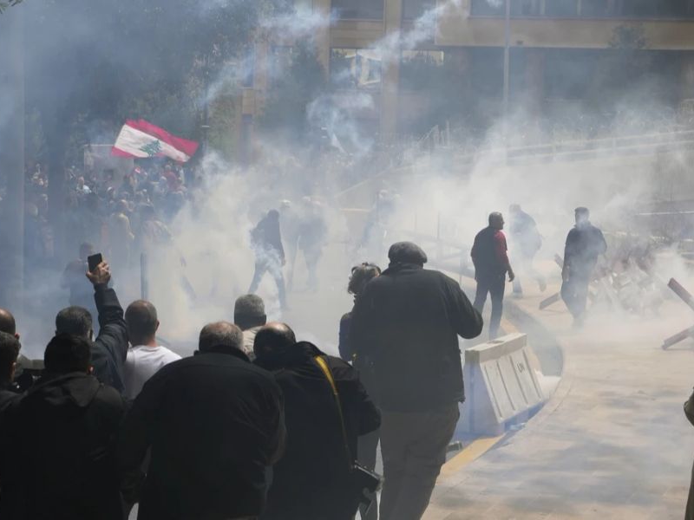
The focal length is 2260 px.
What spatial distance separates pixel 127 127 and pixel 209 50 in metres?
7.17

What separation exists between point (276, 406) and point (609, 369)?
15.6 m

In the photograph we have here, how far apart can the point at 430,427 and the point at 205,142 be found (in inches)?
2331

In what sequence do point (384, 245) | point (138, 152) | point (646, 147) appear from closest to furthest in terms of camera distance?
point (138, 152), point (384, 245), point (646, 147)

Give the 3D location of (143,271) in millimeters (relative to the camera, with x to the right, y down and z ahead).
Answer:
(-1998, 115, 22220)

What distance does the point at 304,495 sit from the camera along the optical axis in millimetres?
8787

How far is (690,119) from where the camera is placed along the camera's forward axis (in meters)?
71.3

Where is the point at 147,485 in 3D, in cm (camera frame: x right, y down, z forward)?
(-69, 78, 785)

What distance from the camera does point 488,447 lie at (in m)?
17.3

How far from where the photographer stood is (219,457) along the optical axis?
25.1ft

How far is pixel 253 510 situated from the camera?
778cm

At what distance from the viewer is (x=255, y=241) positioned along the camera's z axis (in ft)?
114

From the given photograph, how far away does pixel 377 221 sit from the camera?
153ft

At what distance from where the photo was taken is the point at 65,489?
299 inches

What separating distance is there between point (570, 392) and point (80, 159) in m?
29.0

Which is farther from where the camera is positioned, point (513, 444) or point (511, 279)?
point (511, 279)

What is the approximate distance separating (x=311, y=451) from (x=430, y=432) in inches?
114

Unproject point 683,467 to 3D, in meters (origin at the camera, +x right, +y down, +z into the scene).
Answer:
(2.24, 1.38, 15.07)

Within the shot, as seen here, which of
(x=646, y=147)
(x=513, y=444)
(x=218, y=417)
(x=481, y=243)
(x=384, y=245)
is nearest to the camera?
(x=218, y=417)

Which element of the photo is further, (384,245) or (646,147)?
(646,147)

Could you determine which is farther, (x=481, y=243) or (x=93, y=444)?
(x=481, y=243)

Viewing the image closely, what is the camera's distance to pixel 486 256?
27.0 metres

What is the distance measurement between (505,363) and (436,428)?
7.62 metres
